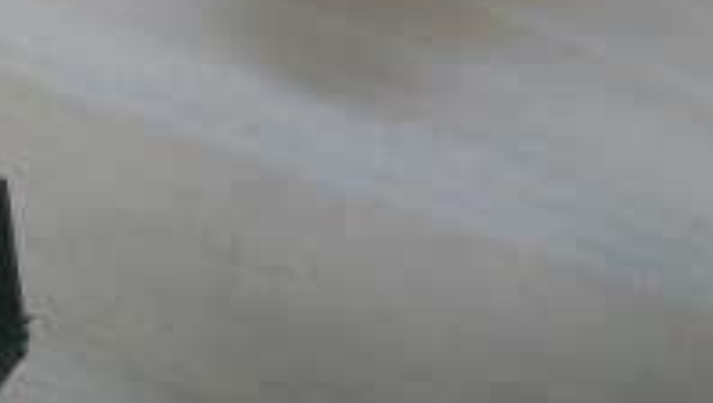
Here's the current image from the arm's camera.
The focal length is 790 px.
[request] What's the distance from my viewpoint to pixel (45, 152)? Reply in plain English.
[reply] Looks like 14.1 cm.
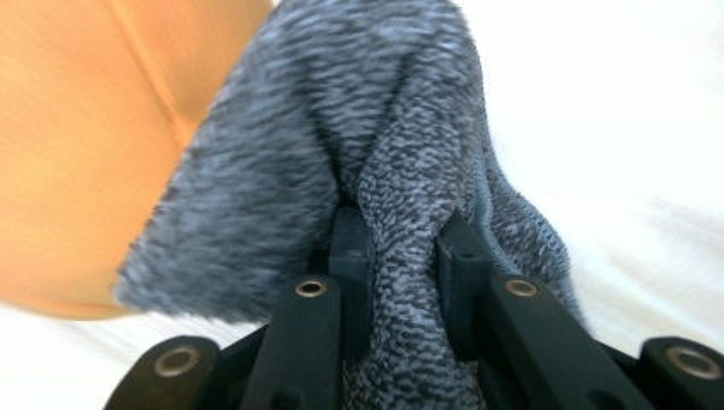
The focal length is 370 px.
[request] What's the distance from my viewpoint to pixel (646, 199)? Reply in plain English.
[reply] Looks like 14.8 cm.
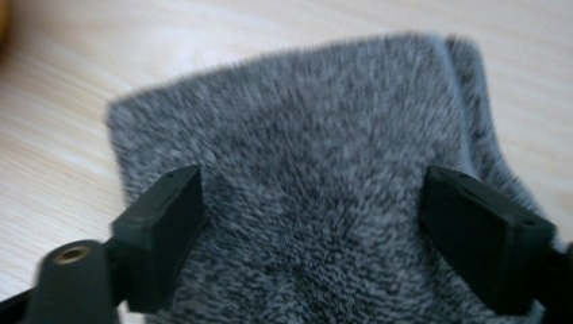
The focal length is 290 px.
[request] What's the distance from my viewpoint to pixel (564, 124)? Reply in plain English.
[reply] Looks like 13.0 cm.
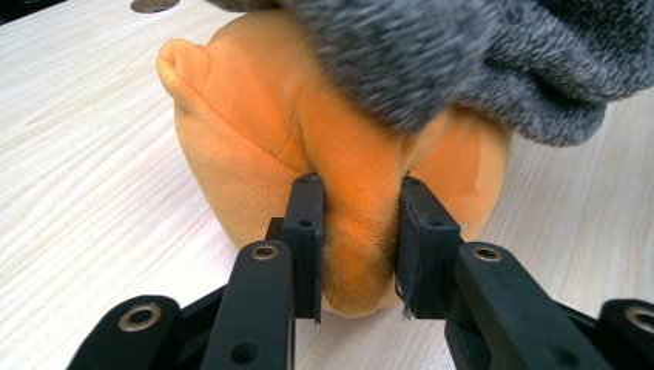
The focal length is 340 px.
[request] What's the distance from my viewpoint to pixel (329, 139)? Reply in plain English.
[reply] Looks like 8.9 cm.
